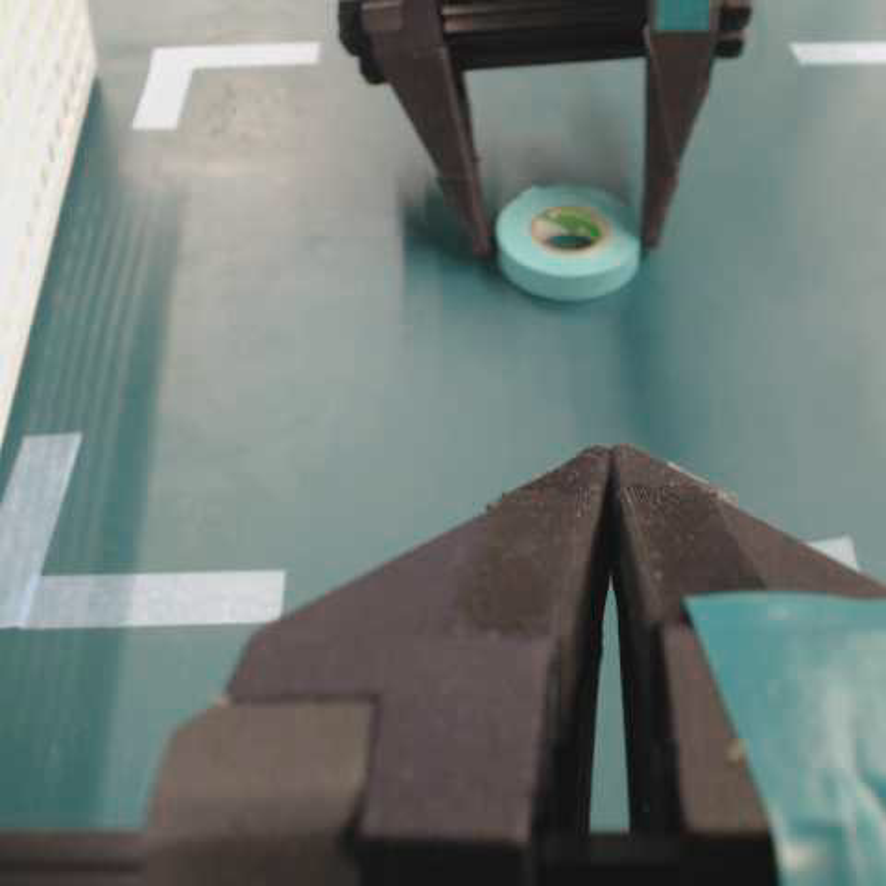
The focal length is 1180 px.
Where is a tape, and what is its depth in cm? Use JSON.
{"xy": [567, 240], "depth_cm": 43.0}
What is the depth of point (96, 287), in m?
0.407
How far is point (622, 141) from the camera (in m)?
0.481
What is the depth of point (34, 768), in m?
0.291
